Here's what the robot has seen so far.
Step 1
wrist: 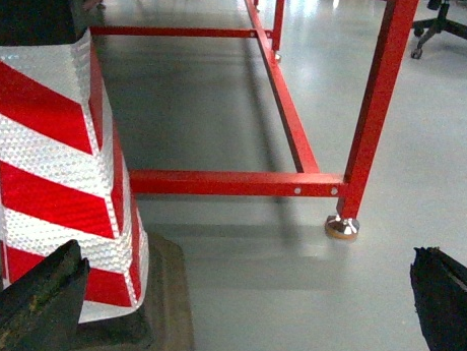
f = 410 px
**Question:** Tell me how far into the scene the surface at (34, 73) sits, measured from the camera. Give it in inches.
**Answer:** Somewhere near 17.6 inches.

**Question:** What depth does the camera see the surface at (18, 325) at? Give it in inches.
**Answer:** Roughly 2.8 inches from the viewpoint.

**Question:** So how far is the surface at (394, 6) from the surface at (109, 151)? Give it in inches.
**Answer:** That's roughly 20.0 inches.

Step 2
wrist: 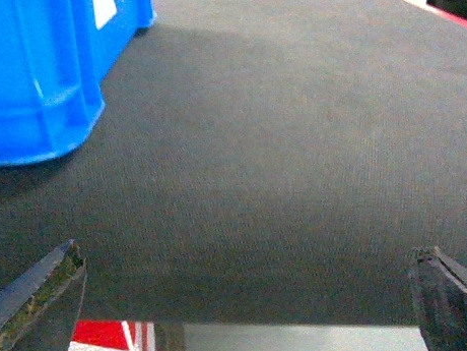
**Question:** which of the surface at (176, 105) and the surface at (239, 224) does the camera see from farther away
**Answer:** the surface at (176, 105)

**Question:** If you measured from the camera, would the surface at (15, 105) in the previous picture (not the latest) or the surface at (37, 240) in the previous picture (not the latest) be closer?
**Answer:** The closer one is the surface at (15, 105) in the previous picture (not the latest).

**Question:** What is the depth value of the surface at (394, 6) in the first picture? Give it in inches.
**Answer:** It's 26.0 inches away.

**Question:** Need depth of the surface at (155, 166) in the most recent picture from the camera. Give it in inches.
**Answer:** Roughly 8.9 inches from the viewpoint.

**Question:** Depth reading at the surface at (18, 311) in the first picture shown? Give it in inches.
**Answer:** The depth is 2.9 inches.

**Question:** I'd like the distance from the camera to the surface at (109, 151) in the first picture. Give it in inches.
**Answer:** Depth: 22.4 inches.

